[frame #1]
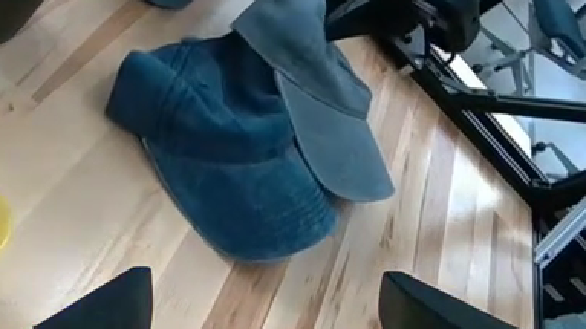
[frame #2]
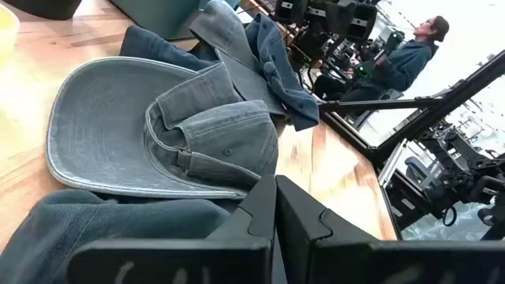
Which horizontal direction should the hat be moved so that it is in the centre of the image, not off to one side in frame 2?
Right
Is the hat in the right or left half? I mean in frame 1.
Left
